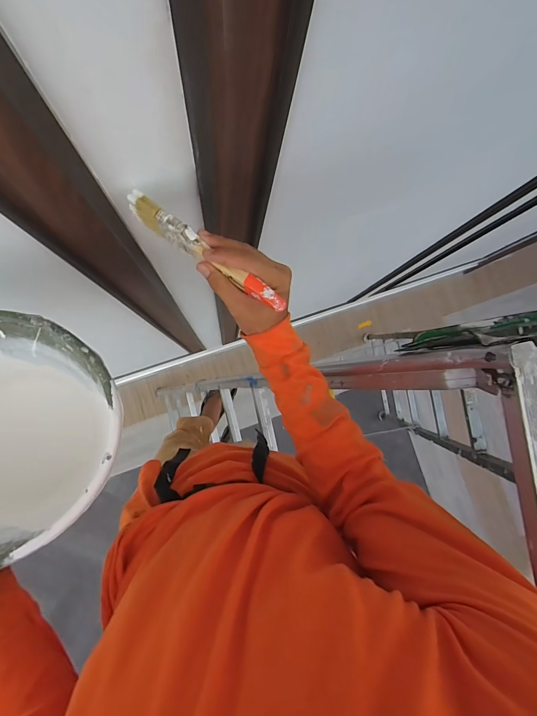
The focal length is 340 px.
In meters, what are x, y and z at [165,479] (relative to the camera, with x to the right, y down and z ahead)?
(-0.152, 0.180, 0.500)

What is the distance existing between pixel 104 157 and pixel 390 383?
0.376 m

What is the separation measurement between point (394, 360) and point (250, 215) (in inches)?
13.33

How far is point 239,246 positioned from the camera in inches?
14.05

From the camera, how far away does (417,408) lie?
4.923 ft

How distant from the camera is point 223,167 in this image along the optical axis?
39.3 cm

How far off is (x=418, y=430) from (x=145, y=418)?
179.8cm

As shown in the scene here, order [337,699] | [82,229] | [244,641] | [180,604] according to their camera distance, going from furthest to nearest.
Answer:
[82,229] > [180,604] > [244,641] > [337,699]

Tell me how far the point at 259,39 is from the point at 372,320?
2689 millimetres

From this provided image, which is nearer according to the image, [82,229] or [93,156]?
[93,156]

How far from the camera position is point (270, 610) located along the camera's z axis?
0.718ft

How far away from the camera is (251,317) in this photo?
0.380 meters

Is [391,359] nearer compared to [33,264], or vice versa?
[391,359]

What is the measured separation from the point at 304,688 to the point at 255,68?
0.428 meters

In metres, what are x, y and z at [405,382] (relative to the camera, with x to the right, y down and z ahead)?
(0.152, 0.027, 0.375)

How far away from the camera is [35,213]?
1.240ft

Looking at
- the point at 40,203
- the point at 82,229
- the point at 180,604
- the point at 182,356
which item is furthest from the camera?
the point at 182,356

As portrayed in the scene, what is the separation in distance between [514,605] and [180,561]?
0.253m

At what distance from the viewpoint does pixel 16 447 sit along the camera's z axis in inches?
19.26

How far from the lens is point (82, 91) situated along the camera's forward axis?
251mm

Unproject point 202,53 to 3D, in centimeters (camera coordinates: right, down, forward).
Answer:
(-4.9, -22.7, 25.3)

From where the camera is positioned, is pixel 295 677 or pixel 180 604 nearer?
pixel 295 677

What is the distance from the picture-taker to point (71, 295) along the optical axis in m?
1.524
